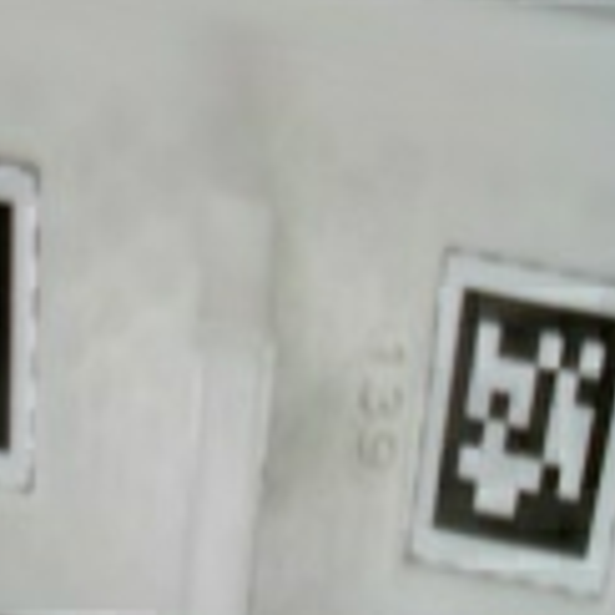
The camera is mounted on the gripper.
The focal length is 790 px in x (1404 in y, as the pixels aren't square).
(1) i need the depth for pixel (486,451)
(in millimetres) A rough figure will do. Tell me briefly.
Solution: Close to 102 mm.
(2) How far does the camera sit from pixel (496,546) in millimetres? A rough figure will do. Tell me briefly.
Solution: Close to 106 mm.
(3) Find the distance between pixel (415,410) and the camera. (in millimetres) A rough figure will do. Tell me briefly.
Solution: 100 mm or so.
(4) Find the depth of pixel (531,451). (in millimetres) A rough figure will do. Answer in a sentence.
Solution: It's roughly 102 mm from the lens.
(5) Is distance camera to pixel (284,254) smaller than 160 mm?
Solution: yes
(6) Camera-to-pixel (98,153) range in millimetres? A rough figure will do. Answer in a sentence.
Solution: It's about 90 mm away.
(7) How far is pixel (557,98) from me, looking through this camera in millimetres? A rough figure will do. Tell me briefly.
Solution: Close to 91 mm.
